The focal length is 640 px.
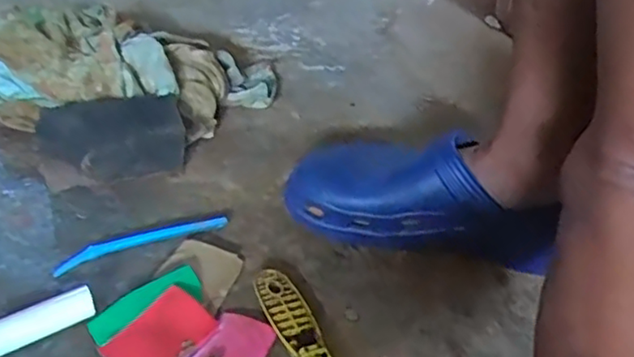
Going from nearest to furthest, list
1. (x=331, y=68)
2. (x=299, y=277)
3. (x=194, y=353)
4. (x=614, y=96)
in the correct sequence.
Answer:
(x=614, y=96) < (x=194, y=353) < (x=299, y=277) < (x=331, y=68)

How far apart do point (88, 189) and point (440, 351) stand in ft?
1.064

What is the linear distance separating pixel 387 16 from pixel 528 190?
0.490 meters

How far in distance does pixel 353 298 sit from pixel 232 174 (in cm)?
17.7

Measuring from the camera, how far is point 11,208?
529 millimetres

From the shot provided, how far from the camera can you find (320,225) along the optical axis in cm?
51.2

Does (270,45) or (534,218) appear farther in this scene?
(270,45)

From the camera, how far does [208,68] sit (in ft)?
2.064

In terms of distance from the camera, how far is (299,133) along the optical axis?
64.8 cm

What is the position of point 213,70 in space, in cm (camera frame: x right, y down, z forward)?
(-10.3, -10.7, 63.5)

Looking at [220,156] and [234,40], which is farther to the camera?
[234,40]

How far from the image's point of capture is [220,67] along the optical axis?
2.094 feet

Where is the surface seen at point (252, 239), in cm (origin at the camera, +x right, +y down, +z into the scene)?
(-5.3, 5.0, 52.3)

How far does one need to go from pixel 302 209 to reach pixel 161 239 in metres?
0.114

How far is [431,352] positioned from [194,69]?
13.64 inches

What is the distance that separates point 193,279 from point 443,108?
0.366 metres

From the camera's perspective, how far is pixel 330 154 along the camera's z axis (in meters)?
0.538

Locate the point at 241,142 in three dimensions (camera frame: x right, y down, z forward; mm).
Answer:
(-74, -35, 626)

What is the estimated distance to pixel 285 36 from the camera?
0.805m

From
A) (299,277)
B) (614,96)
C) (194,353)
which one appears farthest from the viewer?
(299,277)

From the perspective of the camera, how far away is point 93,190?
555mm

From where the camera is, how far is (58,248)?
1.641 feet

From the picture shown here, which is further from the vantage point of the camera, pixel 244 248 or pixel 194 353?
pixel 244 248
